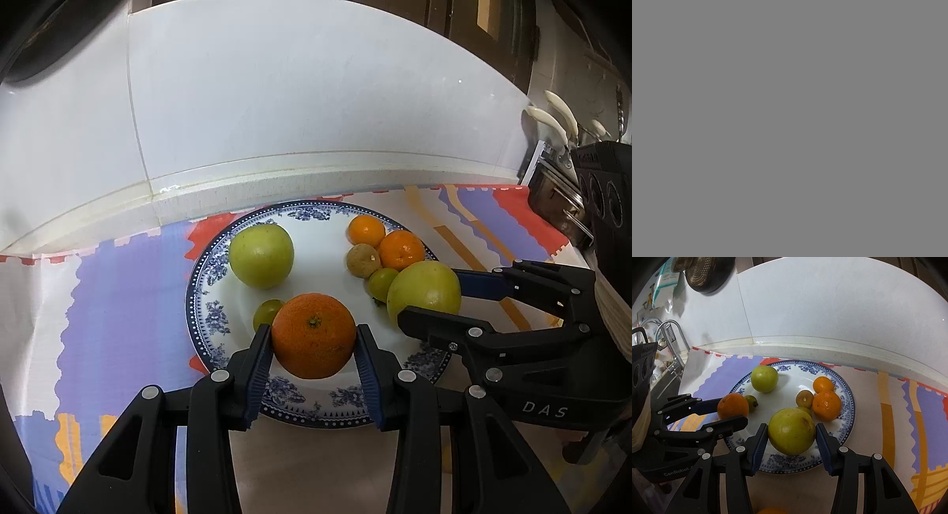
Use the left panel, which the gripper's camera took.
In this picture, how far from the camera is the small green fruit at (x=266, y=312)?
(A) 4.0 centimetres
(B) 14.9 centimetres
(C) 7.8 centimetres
B

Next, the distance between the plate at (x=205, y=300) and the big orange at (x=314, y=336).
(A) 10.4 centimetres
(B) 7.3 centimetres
A

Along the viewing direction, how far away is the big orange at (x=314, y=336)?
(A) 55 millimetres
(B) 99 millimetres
B

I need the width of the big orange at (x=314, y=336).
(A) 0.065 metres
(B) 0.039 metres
B

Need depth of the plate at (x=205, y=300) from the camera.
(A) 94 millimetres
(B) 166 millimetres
B

